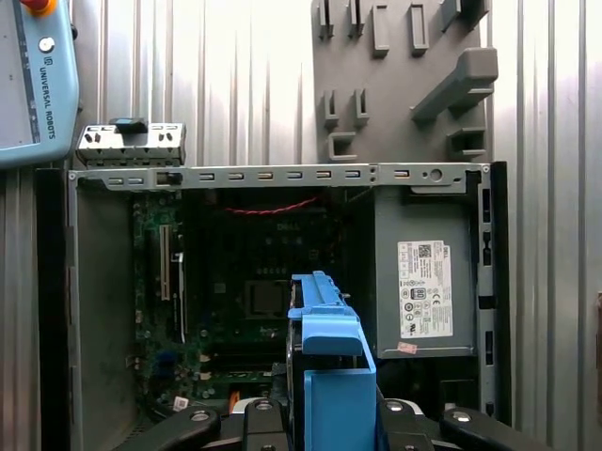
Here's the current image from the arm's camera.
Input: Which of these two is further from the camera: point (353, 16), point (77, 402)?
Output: point (353, 16)
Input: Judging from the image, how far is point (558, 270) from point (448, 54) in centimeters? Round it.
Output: 30
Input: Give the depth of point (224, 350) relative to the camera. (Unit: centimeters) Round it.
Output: 43
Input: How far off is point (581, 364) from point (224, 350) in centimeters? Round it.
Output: 44
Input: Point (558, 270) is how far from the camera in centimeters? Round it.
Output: 46
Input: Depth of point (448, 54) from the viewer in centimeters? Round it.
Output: 45
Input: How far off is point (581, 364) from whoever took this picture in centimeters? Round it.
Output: 46
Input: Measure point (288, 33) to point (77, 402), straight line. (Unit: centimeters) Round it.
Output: 44
